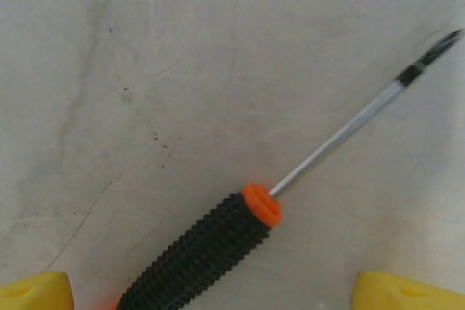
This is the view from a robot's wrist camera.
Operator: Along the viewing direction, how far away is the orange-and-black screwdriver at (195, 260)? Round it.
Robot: 0.09 meters
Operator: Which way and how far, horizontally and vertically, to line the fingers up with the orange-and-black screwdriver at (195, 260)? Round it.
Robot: Left 0.00 meters, up 0.01 meters
